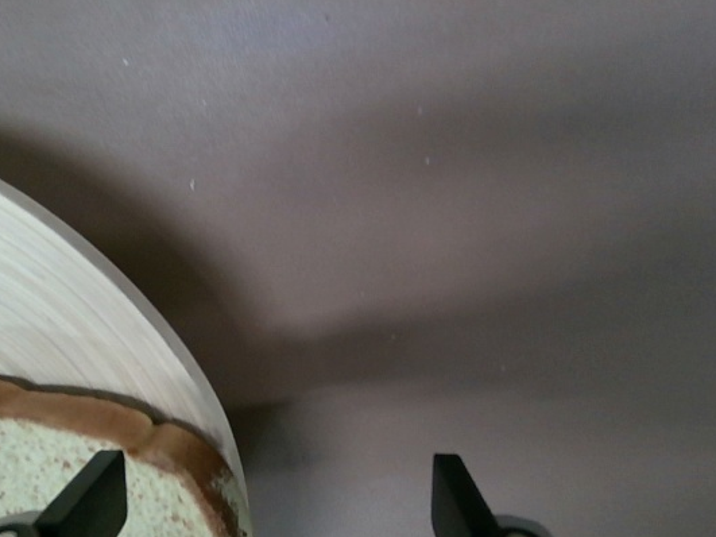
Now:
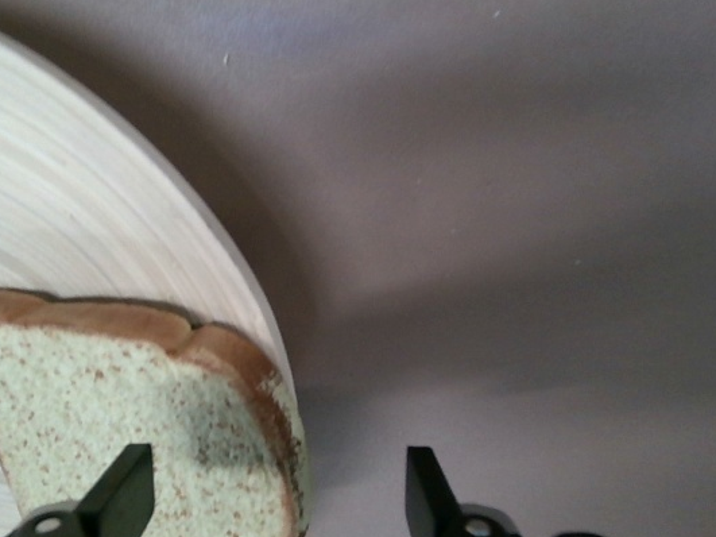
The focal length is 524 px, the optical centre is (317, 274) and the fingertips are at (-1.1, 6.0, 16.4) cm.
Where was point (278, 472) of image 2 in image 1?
out of view
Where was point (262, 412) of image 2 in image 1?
[210, 509]
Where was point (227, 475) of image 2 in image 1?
out of view
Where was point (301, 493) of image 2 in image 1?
out of view
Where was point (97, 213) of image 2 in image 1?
[72, 320]
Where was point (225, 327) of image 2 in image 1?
[183, 425]
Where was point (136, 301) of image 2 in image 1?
[105, 394]
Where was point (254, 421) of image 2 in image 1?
[203, 517]
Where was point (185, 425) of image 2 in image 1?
[142, 515]
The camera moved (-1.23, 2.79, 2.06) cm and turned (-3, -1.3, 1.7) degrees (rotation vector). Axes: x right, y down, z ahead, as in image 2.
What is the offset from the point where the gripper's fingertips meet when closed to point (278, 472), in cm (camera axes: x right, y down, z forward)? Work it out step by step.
In image 1: out of view, so can't triangulate
Depth by eye ≈ 15.5 cm
Right of the camera = (x - centre x) · depth / focal length = (278 - 317) · 15.5 / 524 = -1.2 cm
Down from the camera = (y - centre y) · depth / focal length = (472 - 274) · 15.5 / 524 = 5.9 cm
From the fingertips = (right, down, depth) - fingertips = (-1.2, 5.9, 15.5) - (-1.1, 6.0, 16.4) = (-0.1, -0.1, -0.9) cm
Would the fingertips close on that exact spot? yes
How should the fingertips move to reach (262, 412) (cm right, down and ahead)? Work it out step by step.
In image 1: (210, 509)
Lens distortion: small
Corrected for the turn = (210, 509) rotated by (3, 1.3, -1.7) degrees = (231, 479)
Shift in y = 479 - 412 = 67 px
Pixels from centre = 479 - 274 = 205 px
Depth = (focal length · move down - pixels from centre · move ahead) / shift = (524 · 2.79 - 205 · 2.06) / 67 = (1461.96 - 422.3) / 67 = 1039.66 / 67 = 15.5 cm
Right of the camera = (x - centre x) · depth / focal length = (262 - 317) · 15.5 / 524 = -1.6 cm
Down from the camera = (y - centre y) · depth / focal length = (412 - 274) · 15.5 / 524 = 4.1 cm
From the fingertips = (right, down, depth) - fingertips = (-1.6, 4.1, 15.5) - (-1.1, 6.0, 16.4) = (-0.5, -1.9, -0.9) cm
Would the fingertips close on that exact spot? no
